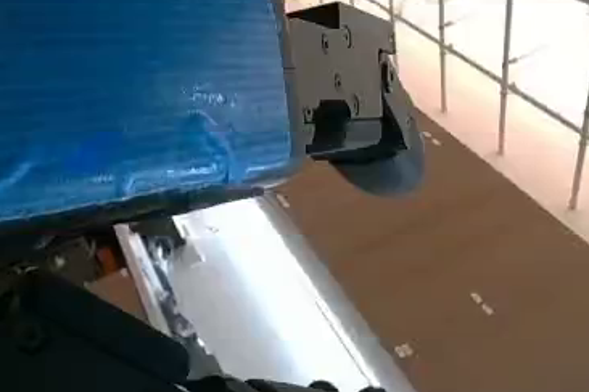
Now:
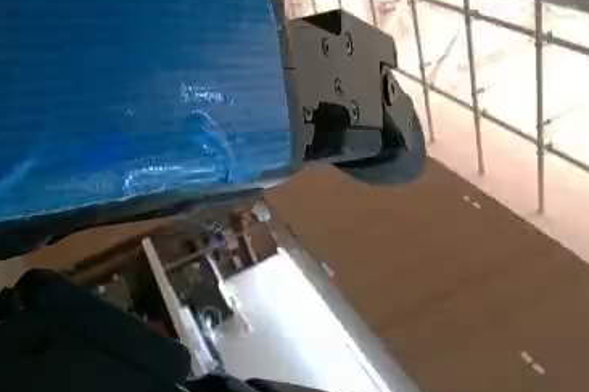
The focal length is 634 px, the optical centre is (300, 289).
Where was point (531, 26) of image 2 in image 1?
out of view
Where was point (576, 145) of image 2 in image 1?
[540, 87]
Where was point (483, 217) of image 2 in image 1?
[443, 157]
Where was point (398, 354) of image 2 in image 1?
[350, 290]
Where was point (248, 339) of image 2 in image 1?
[200, 271]
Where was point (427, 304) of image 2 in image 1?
[381, 241]
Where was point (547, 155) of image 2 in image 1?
[511, 95]
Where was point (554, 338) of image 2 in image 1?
[504, 280]
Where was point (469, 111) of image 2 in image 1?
[435, 45]
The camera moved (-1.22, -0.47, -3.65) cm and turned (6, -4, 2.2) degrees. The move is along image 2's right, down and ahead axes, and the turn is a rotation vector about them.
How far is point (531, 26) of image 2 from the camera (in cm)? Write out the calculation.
Match in image 1: out of view, so can't triangulate
Depth by eye ~ 320.5 cm
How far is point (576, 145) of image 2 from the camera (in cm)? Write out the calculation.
Match in image 1: (540, 87)
Lens distortion: small
With the camera's turn undone = (540, 87) rotated by (-6, 4, -2.2) degrees = (578, 144)
Shift in x = 578 - 576 = 2 px, too small to triangulate
Depth by eye ~ 323.8 cm
